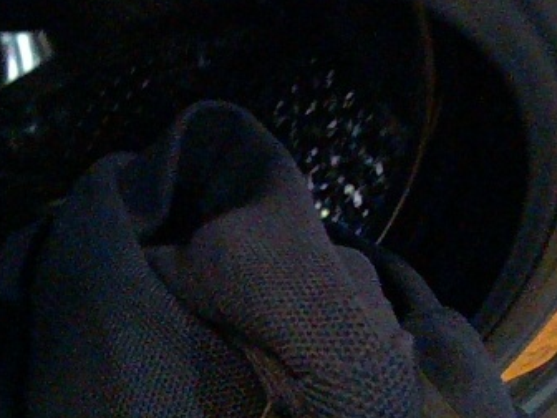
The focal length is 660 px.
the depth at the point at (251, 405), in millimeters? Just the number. 89
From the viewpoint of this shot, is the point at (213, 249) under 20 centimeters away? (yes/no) Yes.
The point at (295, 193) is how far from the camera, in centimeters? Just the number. 10.4
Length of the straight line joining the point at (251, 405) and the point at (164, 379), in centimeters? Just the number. 1.3
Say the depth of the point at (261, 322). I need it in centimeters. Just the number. 7.9
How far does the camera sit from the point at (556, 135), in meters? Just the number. 0.223
